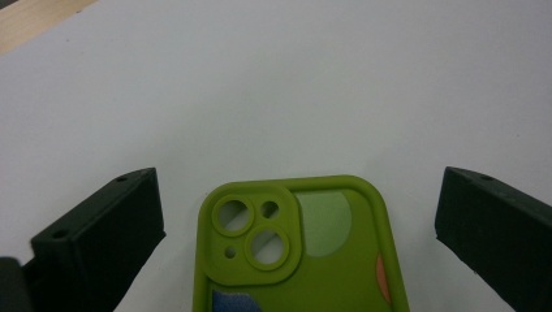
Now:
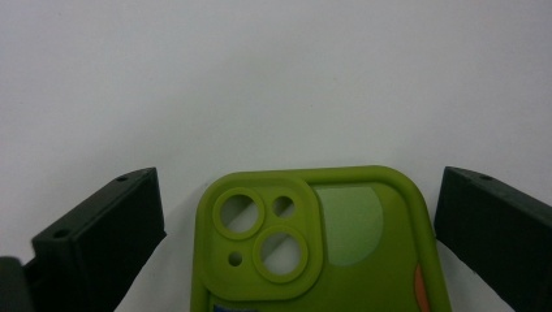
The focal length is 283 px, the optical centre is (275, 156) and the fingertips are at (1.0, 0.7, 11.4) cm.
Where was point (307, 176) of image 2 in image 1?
[290, 185]
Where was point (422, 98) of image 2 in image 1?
[392, 116]
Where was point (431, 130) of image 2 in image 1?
[398, 144]
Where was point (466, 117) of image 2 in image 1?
[430, 131]
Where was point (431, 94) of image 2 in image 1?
[400, 112]
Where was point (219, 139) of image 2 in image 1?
[218, 155]
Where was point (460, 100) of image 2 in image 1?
[425, 117]
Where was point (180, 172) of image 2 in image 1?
[185, 182]
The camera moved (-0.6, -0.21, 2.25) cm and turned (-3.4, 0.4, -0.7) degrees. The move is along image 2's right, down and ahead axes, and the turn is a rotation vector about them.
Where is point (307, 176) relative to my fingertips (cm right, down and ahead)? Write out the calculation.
Same point in image 1: (290, 185)
Lens distortion: small
With the camera's turn undone = (290, 185) rotated by (3.4, -0.4, 0.7) degrees = (288, 168)
Shift in x = 288 − 307 = -19 px
Pixels from centre = 288 − 275 = 13 px
Depth = (focal length × move right − pixels from centre × move ahead) / shift = (283 × (-0.6) − 13 × 2.25) / (-19) = (-169.8 − 29.25) / (-19) = -199.05 / (-19) = 10.5 cm
Right of the camera = (x − centre x) × depth / focal length = (307 − 275) × 10.5 / 283 = 1.2 cm
Down from the camera = (y − centre y) × depth / focal length = (176 − 156) × 10.5 / 283 = 0.7 cm
Offset = (right, down, depth) − fingertips = (1.2, 0.7, 10.5) − (1.0, 0.7, 11.4) = (0.2, 0.0, -0.9) cm
Between the fingers? yes
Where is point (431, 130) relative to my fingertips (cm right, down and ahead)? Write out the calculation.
Same point in image 1: (398, 144)
Lens distortion: small
With the camera's turn undone = (398, 144) rotated by (3.4, -0.4, 0.7) degrees = (396, 129)
Shift in x = 396 − 431 = -35 px
Pixels from centre = 396 − 275 = 121 px
Depth = (focal length × move right − pixels from centre × move ahead) / shift = (283 × (-0.6) − 121 × 2.25) / (-35) = (-169.8 − 272.25) / (-35) = -442.05 / (-35) = 12.6 cm
Right of the camera = (x − centre x) × depth / focal length = (431 − 275) × 12.6 / 283 = 6.9 cm
Down from the camera = (y − centre y) × depth / focal length = (130 − 156) × 12.6 / 283 = -1.2 cm
Offset = (right, down, depth) − fingertips = (6.9, -1.2, 12.6) − (1.0, 0.7, 11.4) = (5.9, -1.9, 1.2) cm
Between the fingers? no
